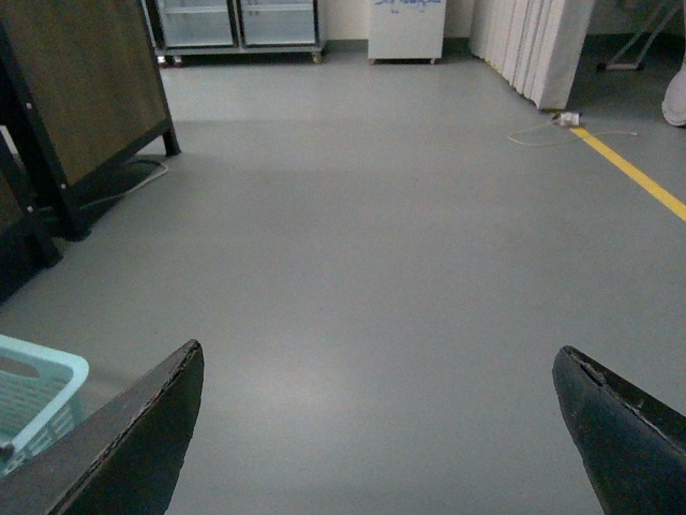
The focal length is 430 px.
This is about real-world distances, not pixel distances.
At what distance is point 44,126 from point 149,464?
1.26 m

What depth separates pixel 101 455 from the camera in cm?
6.5

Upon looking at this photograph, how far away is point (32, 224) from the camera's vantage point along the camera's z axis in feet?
3.44

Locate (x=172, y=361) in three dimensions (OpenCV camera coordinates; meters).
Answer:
(-0.035, 0.020, 0.087)

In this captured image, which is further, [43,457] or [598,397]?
[598,397]

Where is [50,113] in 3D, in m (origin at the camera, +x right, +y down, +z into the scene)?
(-0.741, -0.378, 1.069)

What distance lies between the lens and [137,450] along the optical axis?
72 millimetres

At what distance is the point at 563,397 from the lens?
0.317ft

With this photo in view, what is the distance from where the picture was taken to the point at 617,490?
0.263 ft

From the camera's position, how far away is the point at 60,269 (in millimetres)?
1088

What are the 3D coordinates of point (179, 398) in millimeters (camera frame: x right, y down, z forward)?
(-33, 27, 85)

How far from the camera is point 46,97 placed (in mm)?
1058

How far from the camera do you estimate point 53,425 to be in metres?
0.48

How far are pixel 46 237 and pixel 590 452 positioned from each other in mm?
1300

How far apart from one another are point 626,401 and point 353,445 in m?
0.64

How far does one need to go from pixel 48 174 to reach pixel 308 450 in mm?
967

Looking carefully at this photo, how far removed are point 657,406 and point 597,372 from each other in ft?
0.04

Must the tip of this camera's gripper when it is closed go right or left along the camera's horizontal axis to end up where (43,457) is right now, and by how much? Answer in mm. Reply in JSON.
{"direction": "left", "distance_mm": 52}

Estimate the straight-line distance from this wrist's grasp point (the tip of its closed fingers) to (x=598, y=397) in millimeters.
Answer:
46

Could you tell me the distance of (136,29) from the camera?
4.724 ft

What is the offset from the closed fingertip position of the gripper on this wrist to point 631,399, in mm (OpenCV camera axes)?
(45, 3, -22)

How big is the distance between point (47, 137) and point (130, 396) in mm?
1257
